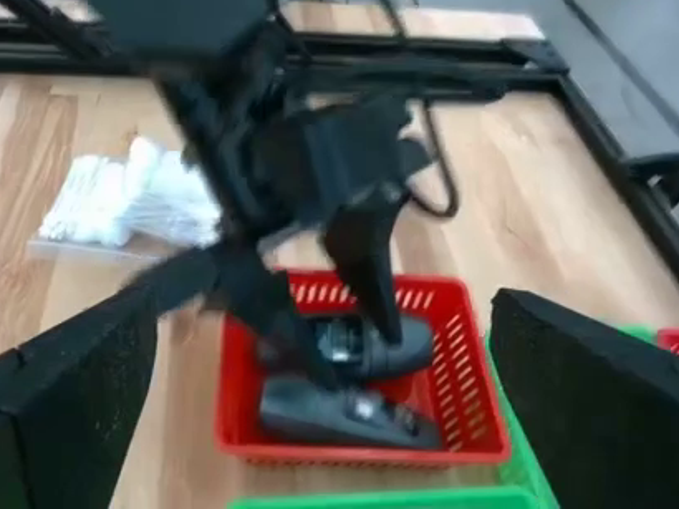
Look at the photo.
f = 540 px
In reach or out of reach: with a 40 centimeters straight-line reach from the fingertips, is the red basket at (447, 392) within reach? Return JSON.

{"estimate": true}

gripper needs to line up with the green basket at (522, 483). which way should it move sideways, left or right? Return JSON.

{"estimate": "right"}

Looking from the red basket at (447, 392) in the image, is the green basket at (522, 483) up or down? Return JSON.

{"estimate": "down"}

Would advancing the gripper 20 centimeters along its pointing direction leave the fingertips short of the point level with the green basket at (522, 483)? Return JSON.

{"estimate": false}

